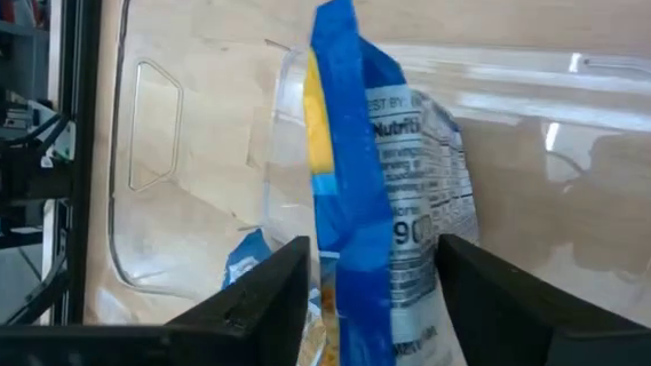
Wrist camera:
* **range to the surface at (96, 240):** 51 centimetres
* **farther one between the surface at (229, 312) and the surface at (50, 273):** the surface at (50, 273)
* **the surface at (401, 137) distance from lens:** 9 centimetres
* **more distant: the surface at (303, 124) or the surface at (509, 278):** the surface at (303, 124)
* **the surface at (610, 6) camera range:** 15 centimetres
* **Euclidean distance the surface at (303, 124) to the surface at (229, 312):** 21 centimetres
